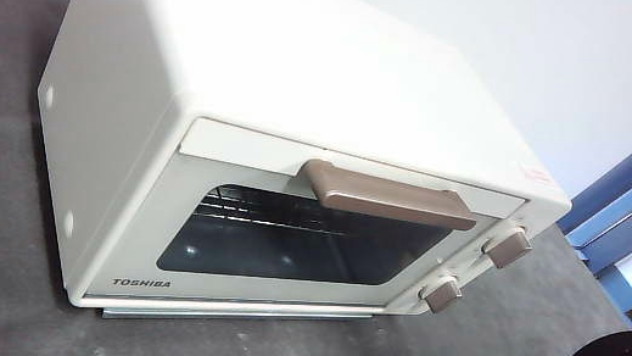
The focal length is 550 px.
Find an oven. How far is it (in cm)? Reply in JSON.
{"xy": [255, 103], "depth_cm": 27.0}
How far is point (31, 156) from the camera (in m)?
0.450
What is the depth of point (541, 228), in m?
0.468
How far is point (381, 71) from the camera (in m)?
0.393
